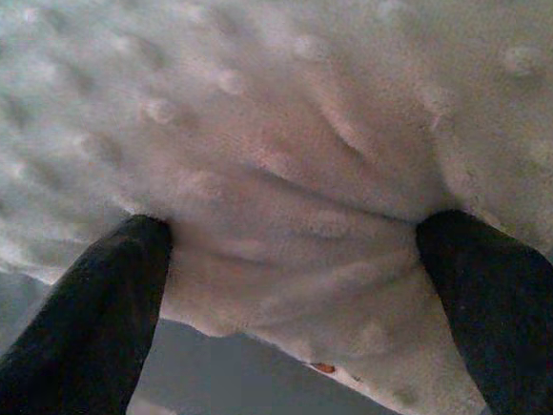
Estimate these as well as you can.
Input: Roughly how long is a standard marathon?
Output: About 42.2 kilometres
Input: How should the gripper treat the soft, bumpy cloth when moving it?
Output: Pinch a fold and lift gently
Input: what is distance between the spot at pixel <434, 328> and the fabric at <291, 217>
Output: 1.8 inches
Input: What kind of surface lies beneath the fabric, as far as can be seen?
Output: A plain grey surface
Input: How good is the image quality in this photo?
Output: The picture is dim, grainy and rather soft in focus.
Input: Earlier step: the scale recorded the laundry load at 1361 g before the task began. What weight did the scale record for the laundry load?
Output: 1361 g
